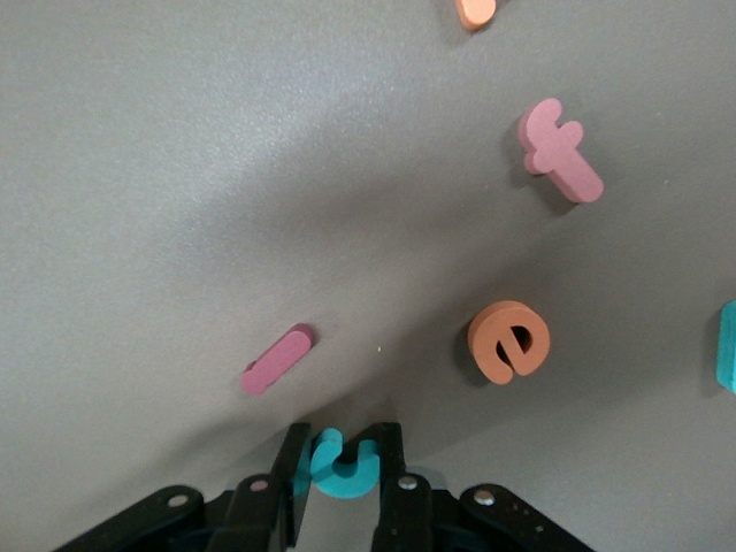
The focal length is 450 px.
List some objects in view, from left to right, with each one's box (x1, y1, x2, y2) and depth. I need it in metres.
1. pink foam stick: [240, 324, 314, 396]; 0.143 m
2. teal foam piece: [310, 428, 379, 499]; 0.153 m
3. orange foam piece: [468, 300, 551, 384]; 0.143 m
4. pink foam stick: [519, 98, 604, 202]; 0.130 m

